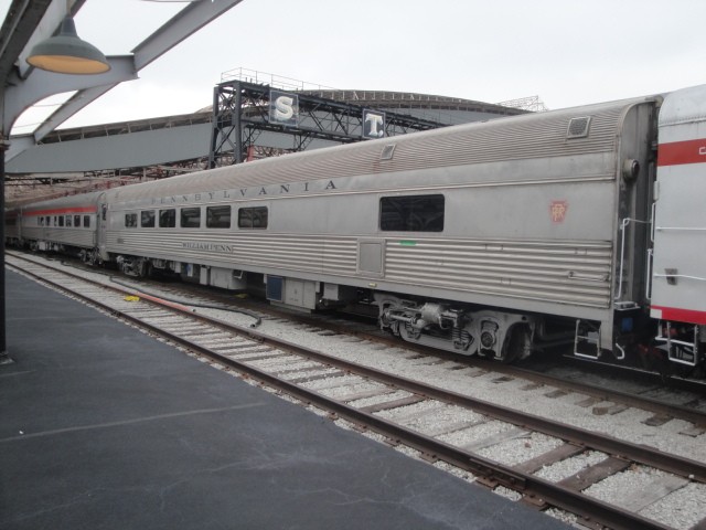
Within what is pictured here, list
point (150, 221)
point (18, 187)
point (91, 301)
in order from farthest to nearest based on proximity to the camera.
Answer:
1. point (18, 187)
2. point (150, 221)
3. point (91, 301)

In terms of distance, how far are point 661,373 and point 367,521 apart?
4619mm

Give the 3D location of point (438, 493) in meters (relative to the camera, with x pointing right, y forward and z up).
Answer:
(0.59, 3.74, -1.57)

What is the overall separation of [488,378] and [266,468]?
3772mm

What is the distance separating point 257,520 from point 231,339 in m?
5.77

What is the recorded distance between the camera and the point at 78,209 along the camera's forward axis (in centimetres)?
2347

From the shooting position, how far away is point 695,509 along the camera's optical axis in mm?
3621

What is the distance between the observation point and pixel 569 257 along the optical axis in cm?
603

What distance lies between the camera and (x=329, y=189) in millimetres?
9445

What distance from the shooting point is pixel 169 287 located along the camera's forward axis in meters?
16.5

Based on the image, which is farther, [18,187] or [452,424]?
[18,187]

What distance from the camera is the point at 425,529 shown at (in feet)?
10.8

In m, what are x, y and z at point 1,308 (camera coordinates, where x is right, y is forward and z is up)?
(-4.41, 6.82, -0.55)

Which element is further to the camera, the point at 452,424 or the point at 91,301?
the point at 91,301

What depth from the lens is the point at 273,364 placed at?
7.33 meters

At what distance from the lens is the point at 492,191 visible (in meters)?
6.84

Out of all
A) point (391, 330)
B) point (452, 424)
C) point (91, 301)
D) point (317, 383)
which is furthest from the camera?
point (91, 301)

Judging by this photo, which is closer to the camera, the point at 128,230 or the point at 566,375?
the point at 566,375

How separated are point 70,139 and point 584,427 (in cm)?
3886

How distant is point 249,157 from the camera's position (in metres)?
28.6

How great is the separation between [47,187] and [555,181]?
57343 millimetres

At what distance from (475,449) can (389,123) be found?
31.2 meters

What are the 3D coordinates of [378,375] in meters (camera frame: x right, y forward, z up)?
(0.32, 6.62, -1.35)
